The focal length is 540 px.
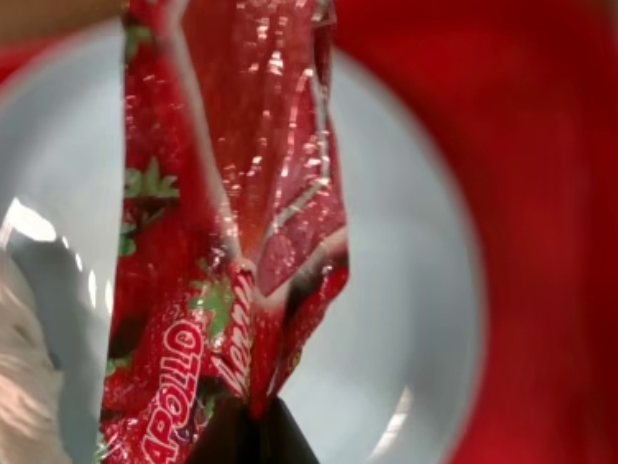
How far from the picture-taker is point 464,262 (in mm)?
159

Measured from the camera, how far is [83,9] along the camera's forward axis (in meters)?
0.186

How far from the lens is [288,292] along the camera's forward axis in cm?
9.0

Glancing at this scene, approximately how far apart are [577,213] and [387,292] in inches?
2.55

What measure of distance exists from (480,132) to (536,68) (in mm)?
25

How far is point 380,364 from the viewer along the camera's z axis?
0.587 ft

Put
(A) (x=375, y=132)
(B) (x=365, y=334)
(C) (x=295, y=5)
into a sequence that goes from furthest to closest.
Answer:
1. (B) (x=365, y=334)
2. (A) (x=375, y=132)
3. (C) (x=295, y=5)

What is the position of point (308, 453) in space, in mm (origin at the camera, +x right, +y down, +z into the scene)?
(0, 29, 71)

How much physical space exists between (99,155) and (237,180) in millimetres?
107

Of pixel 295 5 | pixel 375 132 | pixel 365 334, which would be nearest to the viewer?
pixel 295 5

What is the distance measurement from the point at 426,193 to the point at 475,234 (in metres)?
0.031

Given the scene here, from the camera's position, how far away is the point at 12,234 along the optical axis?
178 mm

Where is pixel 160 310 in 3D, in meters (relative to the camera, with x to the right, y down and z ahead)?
(-0.027, 0.014, 0.095)

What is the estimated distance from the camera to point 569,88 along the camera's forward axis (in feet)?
0.566

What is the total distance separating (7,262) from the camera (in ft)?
0.571

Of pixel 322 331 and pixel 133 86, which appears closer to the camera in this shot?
pixel 133 86

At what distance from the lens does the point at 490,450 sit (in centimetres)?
18.6

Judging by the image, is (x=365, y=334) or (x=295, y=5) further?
(x=365, y=334)

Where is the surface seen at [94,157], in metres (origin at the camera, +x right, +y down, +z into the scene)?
(-0.074, -0.026, 0.176)

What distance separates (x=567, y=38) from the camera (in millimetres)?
166

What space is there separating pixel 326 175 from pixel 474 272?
0.090 meters

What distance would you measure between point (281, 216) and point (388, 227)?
0.087 metres
